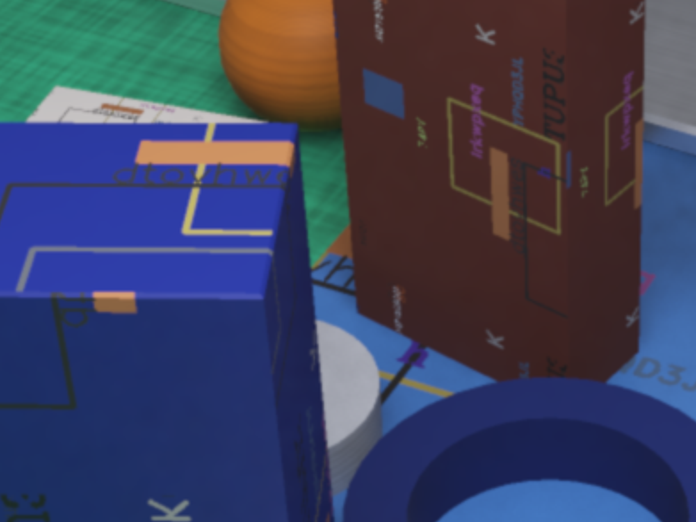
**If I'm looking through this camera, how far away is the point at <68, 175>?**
About 51cm.

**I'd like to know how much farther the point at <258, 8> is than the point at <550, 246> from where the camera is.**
About 13cm.

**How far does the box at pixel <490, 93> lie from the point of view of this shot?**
About 63cm.

